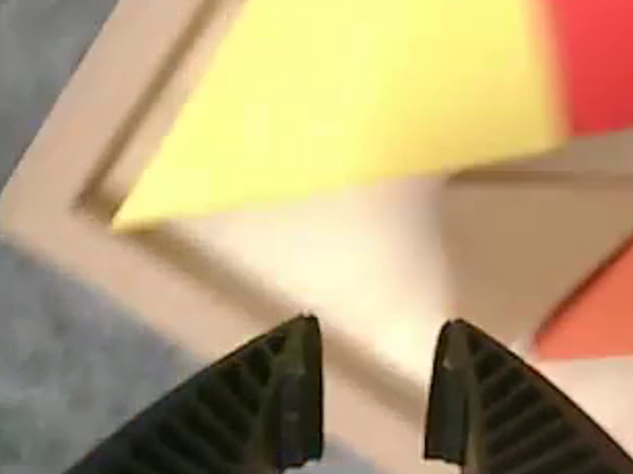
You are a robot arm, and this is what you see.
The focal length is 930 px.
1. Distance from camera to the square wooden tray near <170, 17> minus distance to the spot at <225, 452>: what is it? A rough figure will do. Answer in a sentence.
The square wooden tray near <170, 17> is 4 centimetres farther back.
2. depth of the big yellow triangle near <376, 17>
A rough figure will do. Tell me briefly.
Around 14 centimetres.
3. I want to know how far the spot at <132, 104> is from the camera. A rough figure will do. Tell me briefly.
Looks like 15 centimetres.
